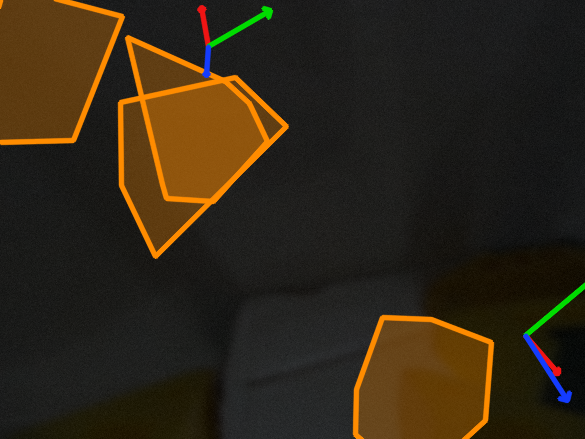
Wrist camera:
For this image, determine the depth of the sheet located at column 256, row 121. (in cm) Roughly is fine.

11 centimetres

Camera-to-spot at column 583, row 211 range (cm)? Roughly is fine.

25 centimetres

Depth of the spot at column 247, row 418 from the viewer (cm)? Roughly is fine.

14 centimetres

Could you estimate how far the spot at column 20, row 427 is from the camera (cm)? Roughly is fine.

10 centimetres

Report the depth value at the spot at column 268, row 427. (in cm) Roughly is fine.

14 centimetres

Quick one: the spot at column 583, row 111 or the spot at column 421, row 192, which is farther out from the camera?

the spot at column 583, row 111

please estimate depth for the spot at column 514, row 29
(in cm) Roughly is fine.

17 centimetres

